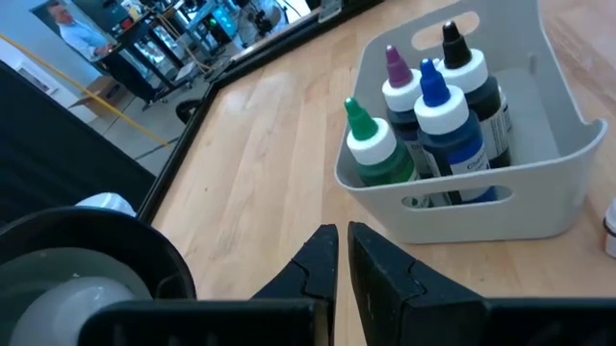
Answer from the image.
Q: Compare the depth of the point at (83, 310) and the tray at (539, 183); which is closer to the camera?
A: the tray at (539, 183)
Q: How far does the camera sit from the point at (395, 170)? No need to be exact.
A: approx. 19 centimeters
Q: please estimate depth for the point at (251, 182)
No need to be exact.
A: approx. 41 centimeters
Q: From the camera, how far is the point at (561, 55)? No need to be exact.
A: approx. 28 centimeters
